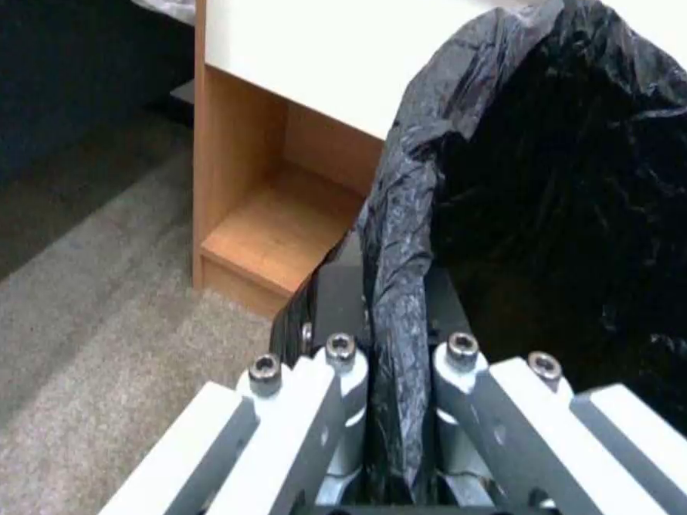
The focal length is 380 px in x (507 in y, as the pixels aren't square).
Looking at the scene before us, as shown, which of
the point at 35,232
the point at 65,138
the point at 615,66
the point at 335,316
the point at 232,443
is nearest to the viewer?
the point at 232,443

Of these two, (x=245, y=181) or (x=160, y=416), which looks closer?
(x=160, y=416)

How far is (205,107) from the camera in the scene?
18.96 inches

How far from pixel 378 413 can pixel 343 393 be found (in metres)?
0.011

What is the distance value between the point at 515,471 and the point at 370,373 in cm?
3.8

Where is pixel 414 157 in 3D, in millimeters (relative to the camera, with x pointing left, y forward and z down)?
(-21, 114, -23)

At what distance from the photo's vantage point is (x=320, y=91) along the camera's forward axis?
42.5 centimetres

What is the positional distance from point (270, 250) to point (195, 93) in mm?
211

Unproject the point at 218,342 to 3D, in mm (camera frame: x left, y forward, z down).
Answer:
(187, 563, 95)

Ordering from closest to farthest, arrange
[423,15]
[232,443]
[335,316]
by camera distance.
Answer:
[232,443] < [335,316] < [423,15]

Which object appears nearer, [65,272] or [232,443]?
[232,443]

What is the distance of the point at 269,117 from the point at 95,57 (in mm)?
289

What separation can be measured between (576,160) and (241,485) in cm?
17.0

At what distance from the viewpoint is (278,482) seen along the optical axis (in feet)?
0.209

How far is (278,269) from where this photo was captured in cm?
58.8

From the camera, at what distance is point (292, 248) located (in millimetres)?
628

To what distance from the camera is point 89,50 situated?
0.434m

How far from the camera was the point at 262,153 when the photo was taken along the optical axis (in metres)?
0.698

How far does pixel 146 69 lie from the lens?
0.530 m

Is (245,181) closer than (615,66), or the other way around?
(615,66)

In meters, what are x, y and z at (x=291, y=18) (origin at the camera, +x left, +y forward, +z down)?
(0.056, 0.402, -0.191)

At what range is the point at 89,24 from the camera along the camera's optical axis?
424mm

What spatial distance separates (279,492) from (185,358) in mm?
522
